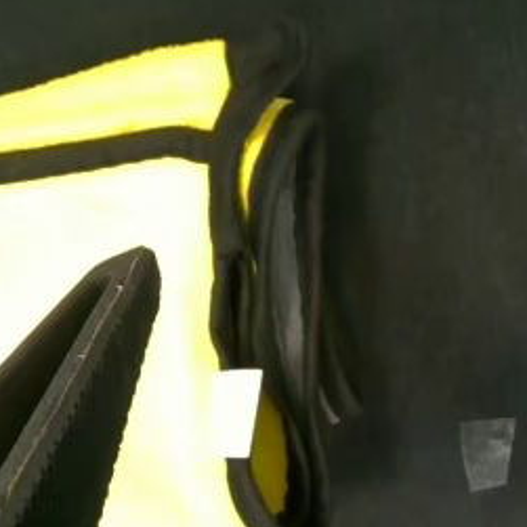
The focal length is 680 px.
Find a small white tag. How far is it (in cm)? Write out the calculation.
Location: (234, 391)
Endpoints: (231, 456), (238, 370)
Apparent size = √((238 - 231)² + (456 - 370)²) = 86 px
Real size ≈ 2.3 cm
Distance = focal length × real size / apparent size = 680 × 2.3 / 86 = 18.2 cm
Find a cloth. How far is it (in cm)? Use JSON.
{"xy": [57, 173], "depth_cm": 20.5}
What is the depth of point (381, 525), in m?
0.26
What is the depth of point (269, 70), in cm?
18.9
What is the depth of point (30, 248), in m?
0.21
